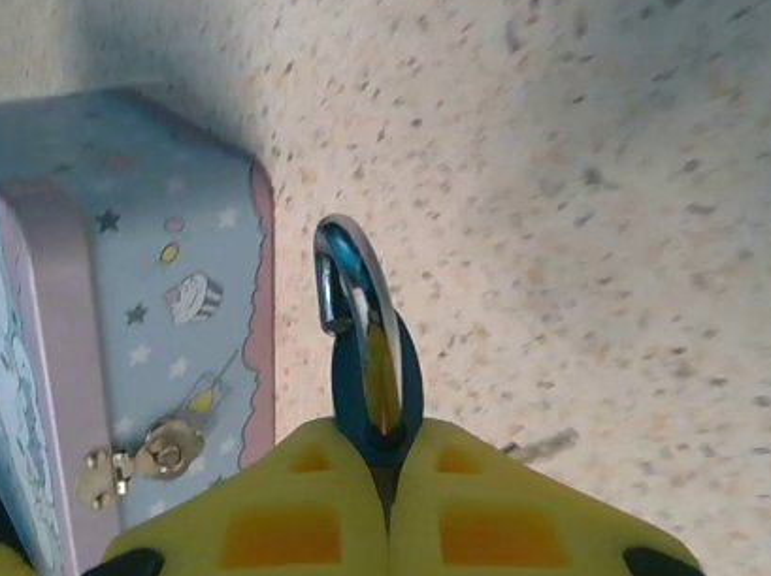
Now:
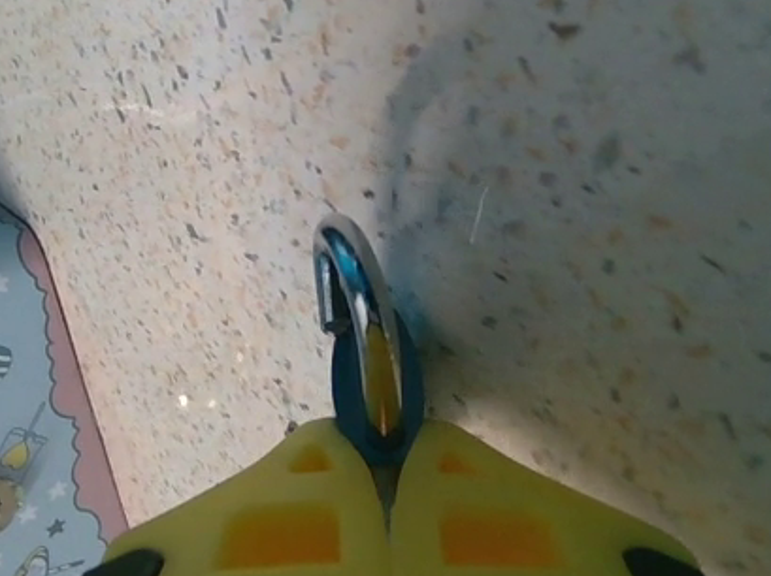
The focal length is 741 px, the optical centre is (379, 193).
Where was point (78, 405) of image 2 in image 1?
[264, 360]
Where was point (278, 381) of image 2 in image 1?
[672, 351]
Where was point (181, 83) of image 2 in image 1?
[658, 12]
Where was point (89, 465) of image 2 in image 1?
[258, 425]
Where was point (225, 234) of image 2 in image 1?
[655, 183]
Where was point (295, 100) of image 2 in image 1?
out of view
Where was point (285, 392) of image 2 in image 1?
[680, 364]
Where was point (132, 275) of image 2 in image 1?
[436, 223]
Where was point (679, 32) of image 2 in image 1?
out of view
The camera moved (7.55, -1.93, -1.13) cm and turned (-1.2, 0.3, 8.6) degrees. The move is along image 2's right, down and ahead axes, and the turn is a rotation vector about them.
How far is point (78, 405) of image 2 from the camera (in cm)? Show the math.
Match in image 1: (264, 360)
Lens distortion: small
With the camera's turn undone = (264, 360) rotated by (1.2, -0.3, -8.6) degrees = (286, 359)
Parallax in x = 286 - 78 = 208 px
Pixels from centre = 286 - 379 = -93 px
Depth = (focal length * move right - pixels from centre * move ahead) / parallax = (741 * 7.55 - (-93) * (-1.13)) / 208 = (5594.55 - 105.09) / 208 = 5489.46 / 208 = 26.4 cm
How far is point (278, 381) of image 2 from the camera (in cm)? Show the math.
Match in image 1: (672, 351)
Lens distortion: small
With the camera's turn undone = (672, 351) rotated by (1.2, -0.3, -8.6) degrees = (686, 290)
Parallax in x = 686 - 278 = 408 px
Pixels from centre = 686 - 379 = 307 px
Depth = (focal length * move right - pixels from centre * move ahead) / parallax = (741 * 7.55 - 307 * (-1.13)) / 408 = (5594.55 - (-346.91)) / 408 = 5941.46 / 408 = 14.6 cm
